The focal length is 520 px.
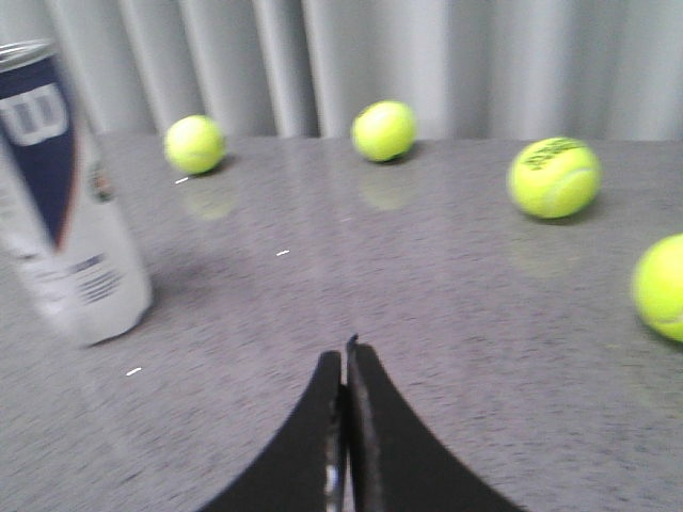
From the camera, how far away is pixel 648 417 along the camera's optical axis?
0.938 ft

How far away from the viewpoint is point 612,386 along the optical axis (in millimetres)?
306

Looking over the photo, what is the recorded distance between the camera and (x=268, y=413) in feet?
1.063

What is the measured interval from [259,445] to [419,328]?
0.133m

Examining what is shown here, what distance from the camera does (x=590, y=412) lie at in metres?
0.294

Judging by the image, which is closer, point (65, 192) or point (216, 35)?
point (65, 192)

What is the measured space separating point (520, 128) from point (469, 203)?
0.643ft

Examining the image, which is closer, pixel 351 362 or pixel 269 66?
pixel 351 362

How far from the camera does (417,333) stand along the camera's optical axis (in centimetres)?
36.5

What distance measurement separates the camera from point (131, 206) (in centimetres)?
60.6

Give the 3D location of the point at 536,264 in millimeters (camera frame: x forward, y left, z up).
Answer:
(412, -155, -16)

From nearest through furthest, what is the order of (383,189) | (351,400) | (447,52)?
(351,400) → (383,189) → (447,52)

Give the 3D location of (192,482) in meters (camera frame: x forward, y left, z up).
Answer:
(0.291, 0.080, -0.131)

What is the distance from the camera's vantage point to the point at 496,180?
535 mm

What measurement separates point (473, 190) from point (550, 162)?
10.1 cm

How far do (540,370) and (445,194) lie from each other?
0.240 m

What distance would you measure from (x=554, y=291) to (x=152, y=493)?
0.292 metres

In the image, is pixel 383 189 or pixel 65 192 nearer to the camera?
pixel 65 192

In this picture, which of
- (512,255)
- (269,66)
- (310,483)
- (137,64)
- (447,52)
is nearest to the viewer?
(310,483)

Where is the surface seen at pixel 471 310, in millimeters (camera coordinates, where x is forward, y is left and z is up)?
(376, -95, -48)

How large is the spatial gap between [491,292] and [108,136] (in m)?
0.680

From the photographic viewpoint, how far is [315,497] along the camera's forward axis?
63 mm

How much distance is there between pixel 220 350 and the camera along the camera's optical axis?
0.378 metres
